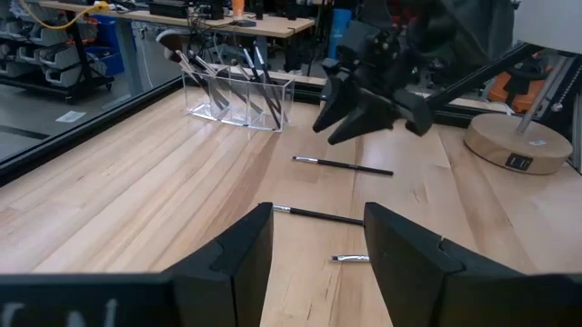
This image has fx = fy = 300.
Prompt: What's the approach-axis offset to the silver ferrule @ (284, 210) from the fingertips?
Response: Looks like 19.7 cm.

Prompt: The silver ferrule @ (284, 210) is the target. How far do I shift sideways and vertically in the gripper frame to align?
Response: Move 2.1 cm to the left and 10.4 cm down.

